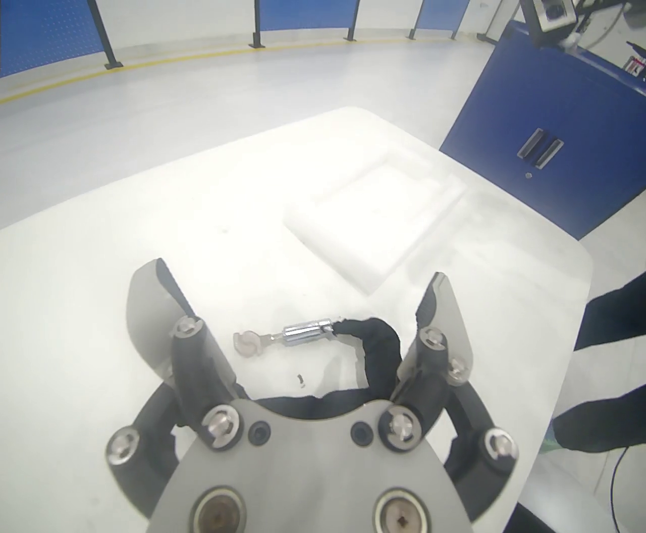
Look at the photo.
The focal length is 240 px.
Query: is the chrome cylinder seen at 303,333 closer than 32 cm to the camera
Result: yes
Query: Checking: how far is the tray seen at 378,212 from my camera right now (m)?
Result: The depth is 0.363 m.
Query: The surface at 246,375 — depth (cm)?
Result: The surface at 246,375 sits about 22.4 cm away.
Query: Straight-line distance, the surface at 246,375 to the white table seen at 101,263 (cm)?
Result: approx 21.7 cm
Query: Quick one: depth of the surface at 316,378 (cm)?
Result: About 22.9 cm.
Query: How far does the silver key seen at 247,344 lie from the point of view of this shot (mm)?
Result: The silver key seen at 247,344 sits about 238 mm away.
